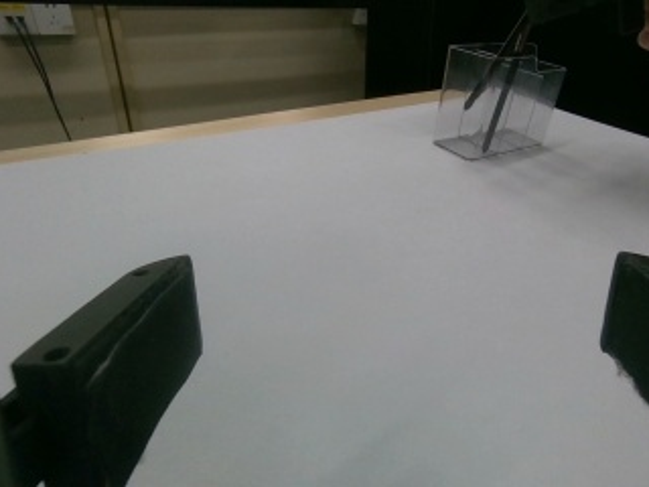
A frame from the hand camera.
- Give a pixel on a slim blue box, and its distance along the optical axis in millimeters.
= not visible
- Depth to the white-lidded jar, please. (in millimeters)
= not in view
